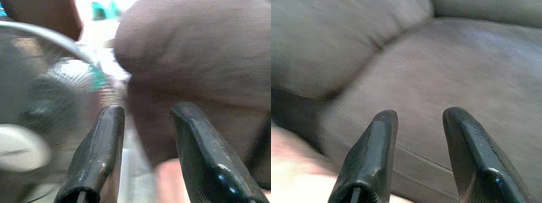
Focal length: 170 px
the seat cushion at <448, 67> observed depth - 297 millimetres.
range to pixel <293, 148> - 308 millimetres.
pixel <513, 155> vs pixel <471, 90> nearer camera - Pixel <513, 155>.
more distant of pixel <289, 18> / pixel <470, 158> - Pixel <289, 18>.
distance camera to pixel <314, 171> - 294 millimetres.
